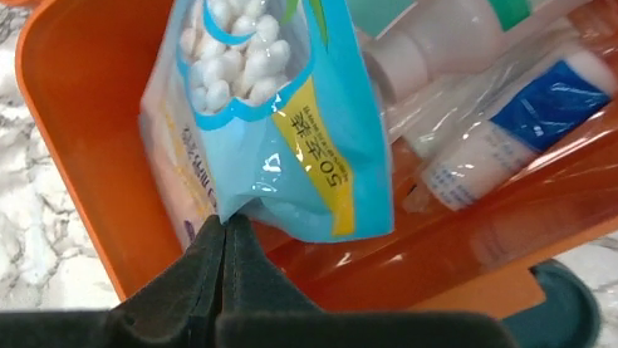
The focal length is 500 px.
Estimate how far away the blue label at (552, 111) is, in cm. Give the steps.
Real size ≈ 2.5 cm
Edges: (530, 82), (568, 132)
Size in pixels = √((568 - 530)² + (132 - 82)²) = 63 px
Distance = focal length × real size / size in pixels = 500 × 2.5 / 63 = 19.8 cm
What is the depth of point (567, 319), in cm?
14.1
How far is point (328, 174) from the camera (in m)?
0.12
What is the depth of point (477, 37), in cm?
19.0
